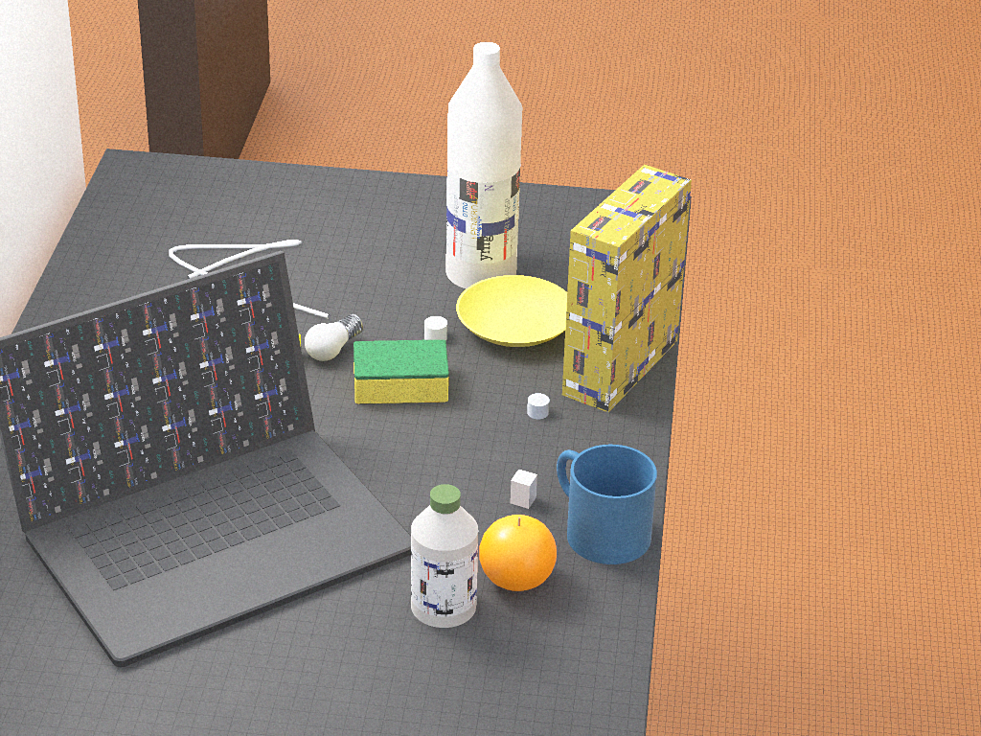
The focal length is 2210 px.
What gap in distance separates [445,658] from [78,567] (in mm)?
396

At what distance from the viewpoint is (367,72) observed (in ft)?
16.284

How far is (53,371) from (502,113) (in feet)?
2.073

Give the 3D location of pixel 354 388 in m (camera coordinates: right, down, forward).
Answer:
(-0.154, 0.023, 2.512)

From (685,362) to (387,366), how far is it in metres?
1.643

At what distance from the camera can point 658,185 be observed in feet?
8.181

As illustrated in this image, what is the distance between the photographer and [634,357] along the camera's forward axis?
2.535m

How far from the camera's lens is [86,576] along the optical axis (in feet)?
7.402

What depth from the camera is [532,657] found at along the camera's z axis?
2.192m

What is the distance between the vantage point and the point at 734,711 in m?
3.354

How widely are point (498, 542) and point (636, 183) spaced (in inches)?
19.37

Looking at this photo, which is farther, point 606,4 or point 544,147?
point 606,4

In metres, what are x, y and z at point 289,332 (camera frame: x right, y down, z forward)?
(-0.219, -0.039, 2.414)

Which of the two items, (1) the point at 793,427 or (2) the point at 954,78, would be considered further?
(2) the point at 954,78

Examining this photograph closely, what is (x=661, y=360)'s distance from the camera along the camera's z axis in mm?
2606

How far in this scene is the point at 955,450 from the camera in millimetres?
3890

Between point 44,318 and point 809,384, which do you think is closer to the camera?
point 44,318
